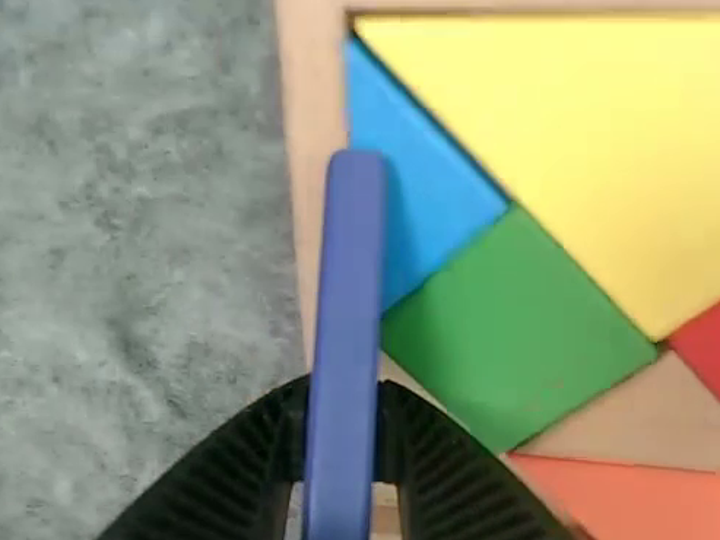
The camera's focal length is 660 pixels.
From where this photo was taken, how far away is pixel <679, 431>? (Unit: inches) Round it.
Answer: Somewhere near 5 in.
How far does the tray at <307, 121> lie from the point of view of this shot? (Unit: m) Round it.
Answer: Maybe 0.11 m.
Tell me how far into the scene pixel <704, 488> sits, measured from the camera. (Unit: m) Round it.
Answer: Roughly 0.12 m.
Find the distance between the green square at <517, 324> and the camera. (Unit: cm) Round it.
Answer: 11 cm or so.
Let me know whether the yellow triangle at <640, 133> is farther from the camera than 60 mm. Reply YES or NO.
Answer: YES.
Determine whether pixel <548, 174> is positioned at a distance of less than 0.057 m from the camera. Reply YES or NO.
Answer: NO.
